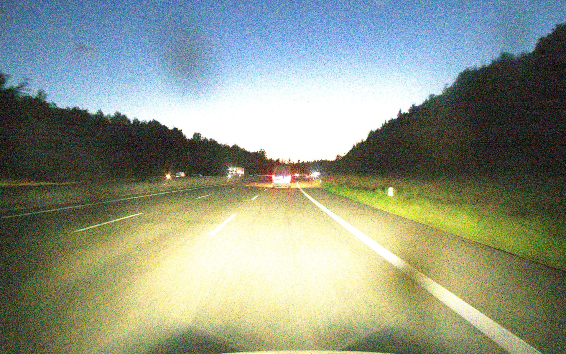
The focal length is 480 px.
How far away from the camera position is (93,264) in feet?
26.4

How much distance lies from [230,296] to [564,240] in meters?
6.29

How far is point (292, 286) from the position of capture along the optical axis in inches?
263

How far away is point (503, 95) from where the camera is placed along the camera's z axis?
40.8 metres

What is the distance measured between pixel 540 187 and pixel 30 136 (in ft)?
191

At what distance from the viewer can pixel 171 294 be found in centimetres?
612

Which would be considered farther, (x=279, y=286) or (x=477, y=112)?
(x=477, y=112)

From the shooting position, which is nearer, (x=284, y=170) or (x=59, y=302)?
(x=59, y=302)

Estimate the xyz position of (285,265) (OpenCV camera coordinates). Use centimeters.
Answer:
(-3, 150, 818)

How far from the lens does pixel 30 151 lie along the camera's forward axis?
206 feet

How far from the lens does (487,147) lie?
2692cm

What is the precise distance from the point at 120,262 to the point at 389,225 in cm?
927

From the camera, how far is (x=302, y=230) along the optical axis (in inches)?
526

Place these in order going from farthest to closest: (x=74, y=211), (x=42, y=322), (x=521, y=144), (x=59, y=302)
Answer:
(x=521, y=144)
(x=74, y=211)
(x=59, y=302)
(x=42, y=322)

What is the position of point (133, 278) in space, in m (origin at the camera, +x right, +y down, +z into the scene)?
(-2.25, 1.46, 6.98)

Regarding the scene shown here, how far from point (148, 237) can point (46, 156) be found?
62.7 meters

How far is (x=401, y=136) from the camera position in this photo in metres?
67.5

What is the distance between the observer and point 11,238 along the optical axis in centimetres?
1097

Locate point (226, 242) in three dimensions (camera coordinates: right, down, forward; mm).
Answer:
(-1407, 1483, 10902)

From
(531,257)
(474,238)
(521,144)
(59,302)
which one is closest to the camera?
(59,302)

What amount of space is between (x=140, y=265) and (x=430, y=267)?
4916mm

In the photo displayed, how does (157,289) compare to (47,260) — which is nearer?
(157,289)

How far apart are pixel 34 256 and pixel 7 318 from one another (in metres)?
4.04
